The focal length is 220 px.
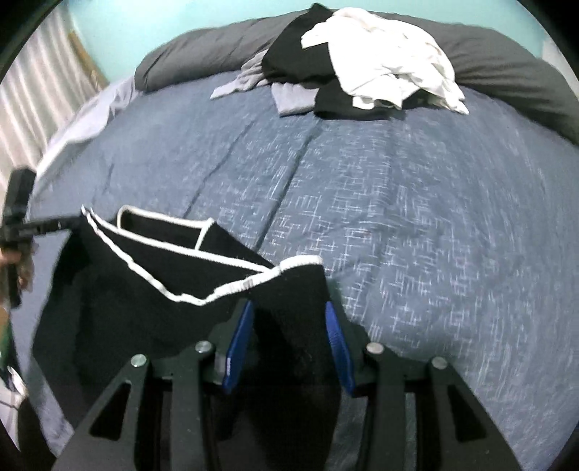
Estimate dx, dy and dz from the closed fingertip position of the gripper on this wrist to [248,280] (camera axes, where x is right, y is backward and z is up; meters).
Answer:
(-0.029, -0.020, 0.014)

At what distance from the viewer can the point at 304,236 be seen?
0.660ft

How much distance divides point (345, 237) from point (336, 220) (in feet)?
0.066

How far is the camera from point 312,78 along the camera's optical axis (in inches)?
13.35

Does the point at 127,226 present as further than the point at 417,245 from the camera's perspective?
Yes

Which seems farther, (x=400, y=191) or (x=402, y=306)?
(x=400, y=191)

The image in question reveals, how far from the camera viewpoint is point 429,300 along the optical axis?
0.493ft

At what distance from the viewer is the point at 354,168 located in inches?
9.22

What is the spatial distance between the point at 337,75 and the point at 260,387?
46.0 centimetres

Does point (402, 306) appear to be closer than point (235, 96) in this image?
Yes

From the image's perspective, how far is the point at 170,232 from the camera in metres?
0.215

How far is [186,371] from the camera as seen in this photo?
62 mm

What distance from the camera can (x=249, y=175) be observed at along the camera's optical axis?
0.256m

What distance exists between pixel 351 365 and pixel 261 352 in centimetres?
7.6

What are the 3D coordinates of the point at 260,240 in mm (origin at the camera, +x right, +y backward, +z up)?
(-26, -207, 6)

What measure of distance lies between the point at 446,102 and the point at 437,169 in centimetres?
24.3

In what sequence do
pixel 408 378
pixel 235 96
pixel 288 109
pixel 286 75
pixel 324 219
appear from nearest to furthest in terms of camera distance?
1. pixel 408 378
2. pixel 324 219
3. pixel 288 109
4. pixel 286 75
5. pixel 235 96

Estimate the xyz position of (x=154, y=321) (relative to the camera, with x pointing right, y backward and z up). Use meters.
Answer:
(-0.117, -0.160, -0.064)

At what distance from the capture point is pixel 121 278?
0.606 feet

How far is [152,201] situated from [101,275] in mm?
130

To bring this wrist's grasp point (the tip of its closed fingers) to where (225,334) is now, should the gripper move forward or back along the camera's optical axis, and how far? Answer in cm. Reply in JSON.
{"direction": "back", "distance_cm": 4.3}

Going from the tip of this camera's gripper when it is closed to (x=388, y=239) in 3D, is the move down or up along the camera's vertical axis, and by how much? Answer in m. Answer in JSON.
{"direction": "up", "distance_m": 0.044}

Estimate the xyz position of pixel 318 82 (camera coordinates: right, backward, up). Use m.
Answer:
(0.059, -0.340, 0.322)

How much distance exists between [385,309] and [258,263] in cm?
10.6

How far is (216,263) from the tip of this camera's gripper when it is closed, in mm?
77

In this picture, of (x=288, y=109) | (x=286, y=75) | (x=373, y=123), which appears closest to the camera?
(x=373, y=123)

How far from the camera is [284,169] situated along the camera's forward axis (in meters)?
0.250
